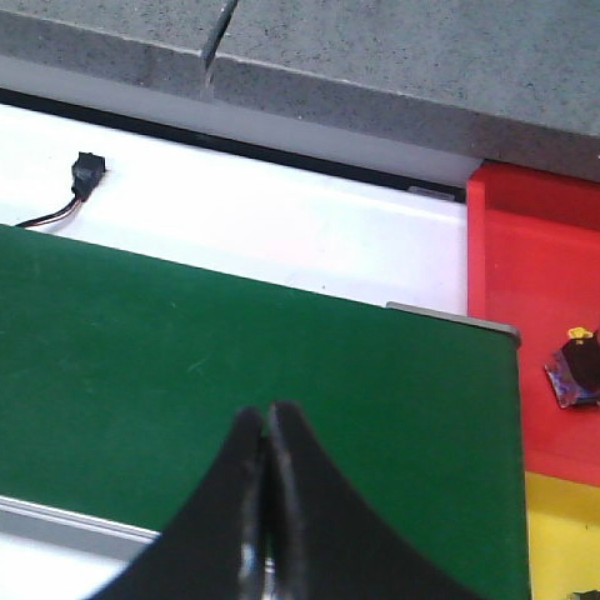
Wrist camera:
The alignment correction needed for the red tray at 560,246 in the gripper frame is 236 mm to the right and 71 mm down.
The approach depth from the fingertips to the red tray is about 366 mm.
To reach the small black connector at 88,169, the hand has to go left.
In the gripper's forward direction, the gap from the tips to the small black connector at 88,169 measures 384 mm.
